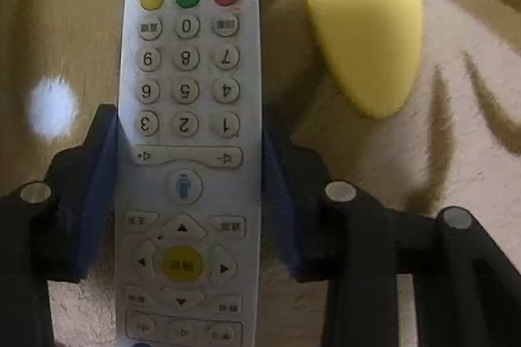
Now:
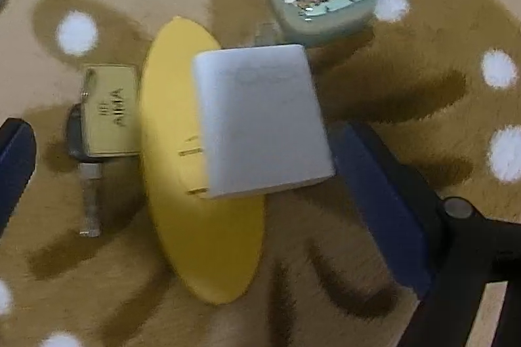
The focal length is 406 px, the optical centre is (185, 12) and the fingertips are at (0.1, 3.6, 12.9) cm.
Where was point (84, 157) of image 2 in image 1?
out of view
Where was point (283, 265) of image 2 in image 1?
[442, 78]
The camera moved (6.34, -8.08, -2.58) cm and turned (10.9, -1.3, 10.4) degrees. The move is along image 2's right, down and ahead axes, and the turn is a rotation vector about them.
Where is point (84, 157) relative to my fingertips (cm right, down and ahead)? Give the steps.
Match in image 1: out of view, so can't triangulate
Depth by eye ≈ 18.4 cm
Right of the camera ≈ -4.9 cm
Down from the camera ≈ 7.0 cm
From the fingertips = (right, down, depth) - fingertips = (-4.9, 7.0, 18.4) - (0.1, 3.6, 12.9) = (-5.0, 3.4, 5.5) cm
Between the fingers? no
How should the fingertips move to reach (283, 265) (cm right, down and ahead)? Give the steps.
Match in image 1: (442, 78)
Lens distortion: too large to triangulate
Depth by eye ≈ 14.9 cm
Right of the camera ≈ 4.3 cm
Down from the camera ≈ 11.1 cm
From the fingertips = (right, down, depth) - fingertips = (4.3, 11.1, 14.9) - (0.1, 3.6, 12.9) = (4.2, 7.5, 2.0) cm
Between the fingers? no
